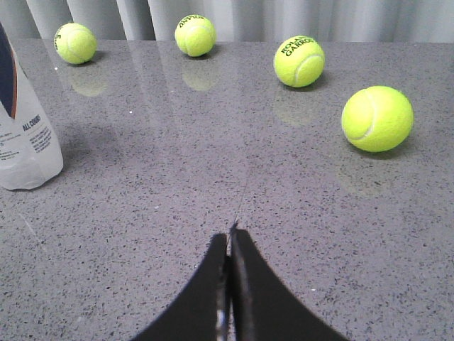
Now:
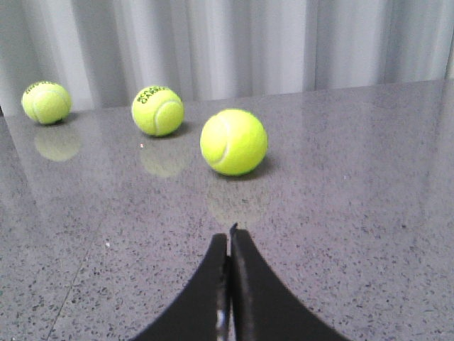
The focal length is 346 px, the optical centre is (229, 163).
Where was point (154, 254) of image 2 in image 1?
[292, 221]
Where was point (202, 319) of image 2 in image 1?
on the gripper
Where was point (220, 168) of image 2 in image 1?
[358, 144]
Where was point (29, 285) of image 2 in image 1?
[201, 225]
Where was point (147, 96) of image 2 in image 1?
[292, 49]
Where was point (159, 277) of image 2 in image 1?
[298, 243]
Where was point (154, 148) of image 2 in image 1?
[290, 101]
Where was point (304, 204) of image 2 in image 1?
[439, 200]
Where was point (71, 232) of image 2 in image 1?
[226, 183]
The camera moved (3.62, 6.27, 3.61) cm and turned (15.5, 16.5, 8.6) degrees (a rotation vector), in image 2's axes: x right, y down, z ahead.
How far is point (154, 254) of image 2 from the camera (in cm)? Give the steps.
In image 1: (292, 221)
Lens distortion: small
With the camera's turn undone = (292, 221) rotated by (-15.5, -16.5, -8.6) degrees = (208, 320)
Shift in y = 320 − 254 = 66 px
Pixels from centre = 320 − 163 = 157 px
Depth = (focal length × move down − pixels from centre × move ahead) ÷ shift = (346 × 6.27 − 157 × 3.61) ÷ 66 = (2169.42 − 566.77) ÷ 66 = 1602.65 ÷ 66 = 24.3 cm
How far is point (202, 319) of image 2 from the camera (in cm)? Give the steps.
In image 1: it moves with the camera, so can't triangulate
Estimated depth ≈ 6.8 cm
